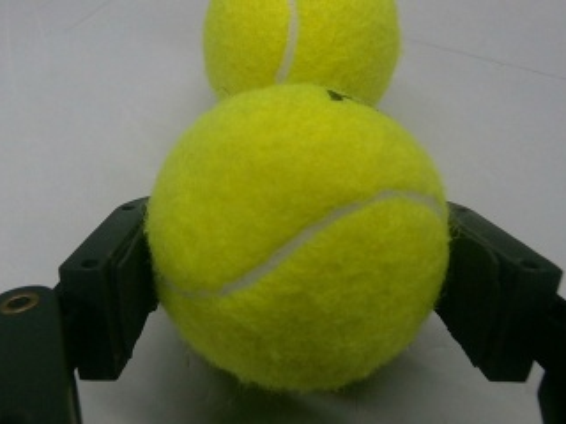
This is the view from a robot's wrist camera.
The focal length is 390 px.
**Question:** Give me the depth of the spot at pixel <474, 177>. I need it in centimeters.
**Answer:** About 14.9 centimeters.

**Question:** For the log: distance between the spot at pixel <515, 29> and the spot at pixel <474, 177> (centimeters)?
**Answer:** roughly 11.6 centimeters

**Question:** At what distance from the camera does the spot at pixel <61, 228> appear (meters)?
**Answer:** 0.125 meters from the camera.

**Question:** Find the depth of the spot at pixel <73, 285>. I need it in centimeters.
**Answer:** Estimated at 6.3 centimeters.

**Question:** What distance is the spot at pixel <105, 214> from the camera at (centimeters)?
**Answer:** I'd say 12.9 centimeters.

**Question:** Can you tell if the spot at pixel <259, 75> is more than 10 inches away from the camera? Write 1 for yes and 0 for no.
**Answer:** 0

